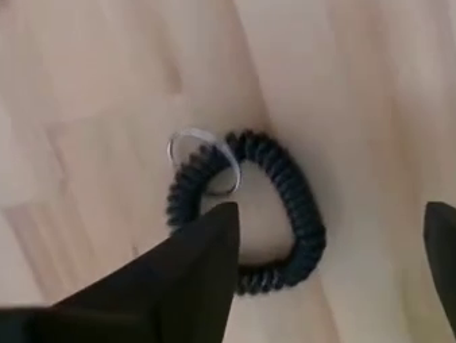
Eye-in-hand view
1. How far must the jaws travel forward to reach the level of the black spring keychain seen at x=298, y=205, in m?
0.013 m
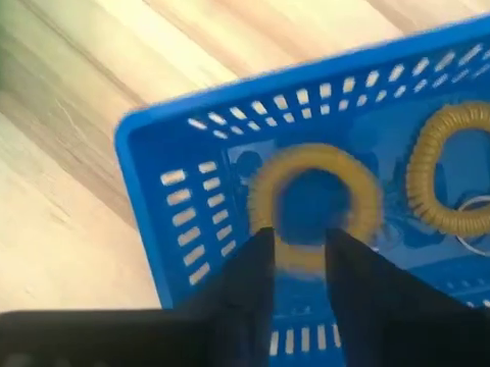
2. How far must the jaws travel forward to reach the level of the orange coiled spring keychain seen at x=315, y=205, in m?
0.038 m
